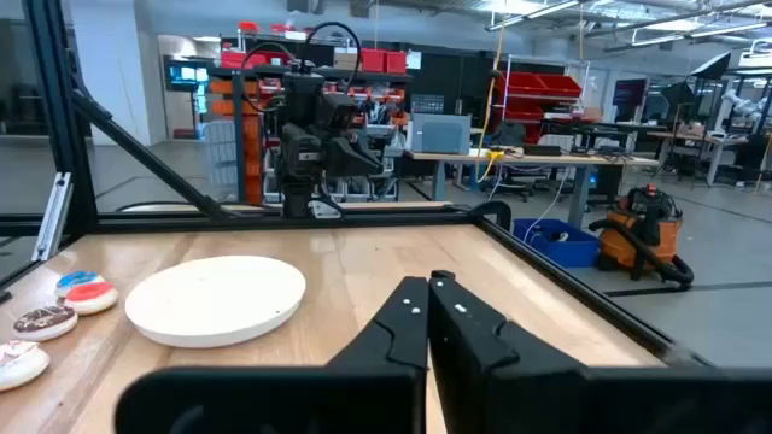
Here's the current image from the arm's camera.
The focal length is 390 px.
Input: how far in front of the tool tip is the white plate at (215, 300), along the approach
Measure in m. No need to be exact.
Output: Approximately 0.30 metres.
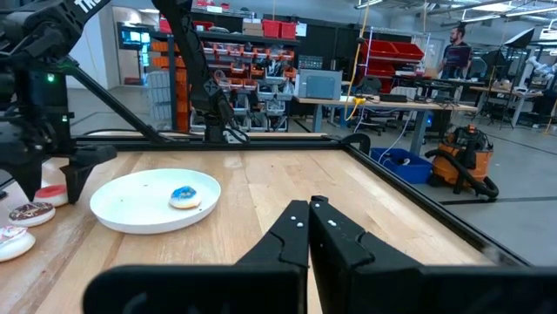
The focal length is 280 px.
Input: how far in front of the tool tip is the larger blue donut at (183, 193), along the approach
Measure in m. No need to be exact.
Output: Approximately 0.31 metres.
